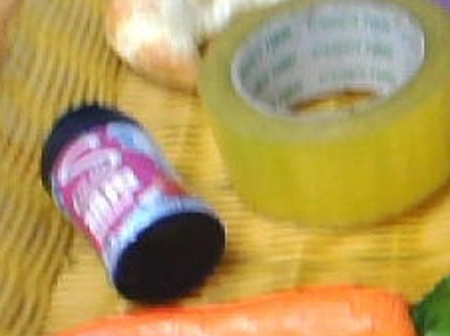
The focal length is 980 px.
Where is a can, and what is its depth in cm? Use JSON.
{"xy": [158, 237], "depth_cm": 35.9}
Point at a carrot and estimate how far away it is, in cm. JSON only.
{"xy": [335, 335], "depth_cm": 32.7}
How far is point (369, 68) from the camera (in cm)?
45.2
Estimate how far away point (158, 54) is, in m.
0.456
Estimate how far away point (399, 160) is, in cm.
38.5
